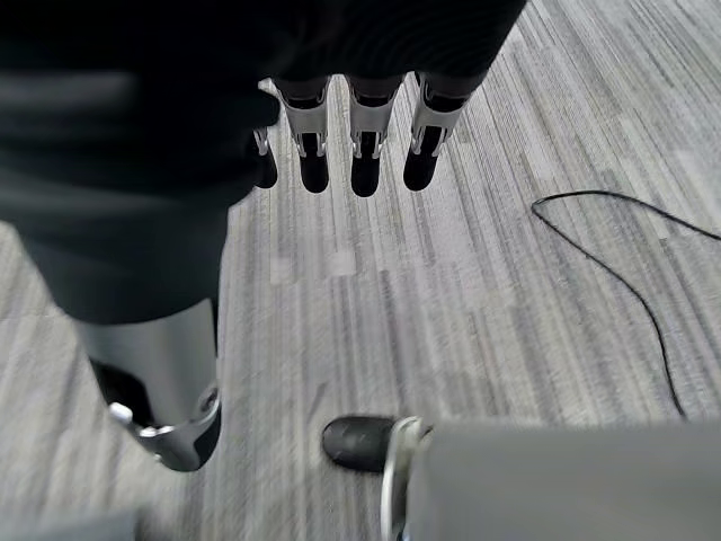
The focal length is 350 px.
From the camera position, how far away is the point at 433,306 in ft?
1.725

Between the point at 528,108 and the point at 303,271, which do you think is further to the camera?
the point at 528,108

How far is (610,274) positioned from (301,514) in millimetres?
542

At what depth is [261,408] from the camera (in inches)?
19.20

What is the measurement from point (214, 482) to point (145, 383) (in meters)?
0.473

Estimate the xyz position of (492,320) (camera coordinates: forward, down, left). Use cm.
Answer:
(51.0, 4.6, -21.5)

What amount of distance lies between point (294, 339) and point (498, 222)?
1.232ft

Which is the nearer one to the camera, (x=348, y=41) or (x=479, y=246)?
(x=348, y=41)

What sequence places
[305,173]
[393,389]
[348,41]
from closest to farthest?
[348,41], [305,173], [393,389]

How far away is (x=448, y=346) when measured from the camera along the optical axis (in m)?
0.500

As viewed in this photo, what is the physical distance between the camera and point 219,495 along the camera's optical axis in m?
0.449

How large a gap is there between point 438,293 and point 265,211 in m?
0.327

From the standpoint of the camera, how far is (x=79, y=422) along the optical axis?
0.491 m

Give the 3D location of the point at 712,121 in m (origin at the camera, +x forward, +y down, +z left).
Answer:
(0.610, -0.296, -0.651)

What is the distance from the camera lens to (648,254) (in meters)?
0.529

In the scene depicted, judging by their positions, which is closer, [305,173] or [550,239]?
[305,173]

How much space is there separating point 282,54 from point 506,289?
0.532 meters

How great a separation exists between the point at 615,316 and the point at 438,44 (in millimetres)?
558

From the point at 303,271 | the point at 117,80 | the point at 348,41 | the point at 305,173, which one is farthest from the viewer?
the point at 303,271

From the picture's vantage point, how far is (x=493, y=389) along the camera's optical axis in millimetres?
472

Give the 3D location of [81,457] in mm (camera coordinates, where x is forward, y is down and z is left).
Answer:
(474, 225, 350)

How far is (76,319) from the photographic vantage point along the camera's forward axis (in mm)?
58

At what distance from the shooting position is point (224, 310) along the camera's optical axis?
1.806ft
